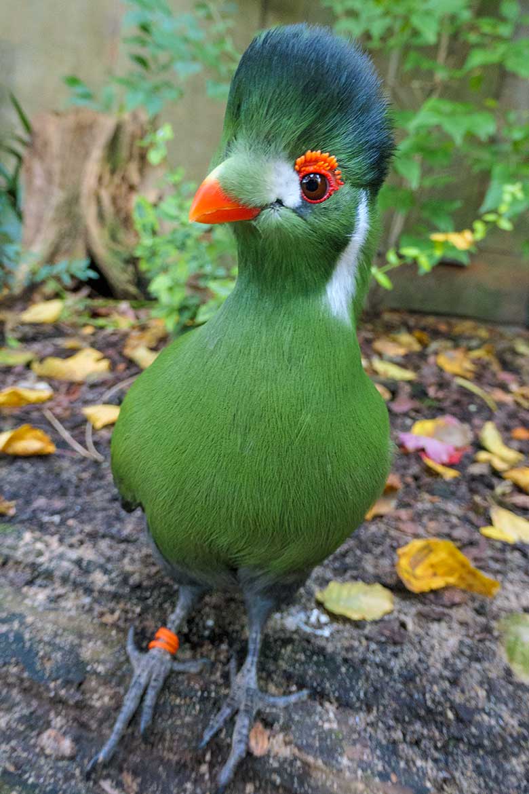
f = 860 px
How far away does the tree stump sit from the point where this was shot? I need it in cm. Digits only. 124.5
What depth does the camera see the spot at (x=306, y=666) at? I need it in cm. Digits only. 61.4
depth from camera for the spot at (x=342, y=336)
I need it in cm. Digits only. 53.1
